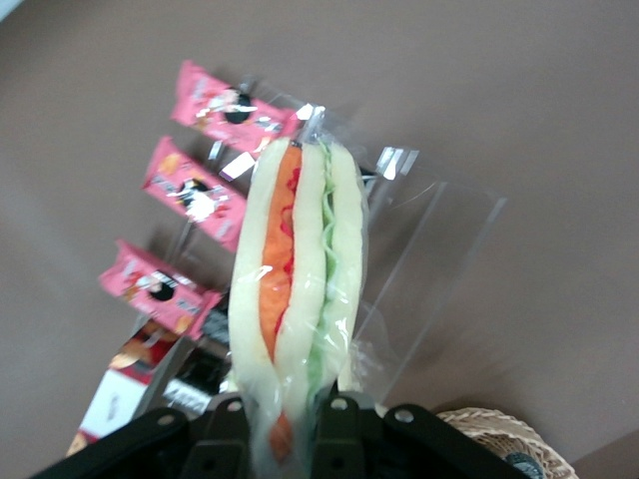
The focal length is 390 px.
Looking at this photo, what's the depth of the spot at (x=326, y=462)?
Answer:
approx. 3 inches
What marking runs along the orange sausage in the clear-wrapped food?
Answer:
A wavy red line, like ketchup, runs along it.
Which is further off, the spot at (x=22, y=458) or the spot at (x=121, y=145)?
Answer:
the spot at (x=22, y=458)
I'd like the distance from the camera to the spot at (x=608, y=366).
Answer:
approx. 18 inches
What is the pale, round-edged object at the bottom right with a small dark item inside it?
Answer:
A woven basket
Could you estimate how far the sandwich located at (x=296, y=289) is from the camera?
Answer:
approx. 5 inches
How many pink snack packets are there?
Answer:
Three
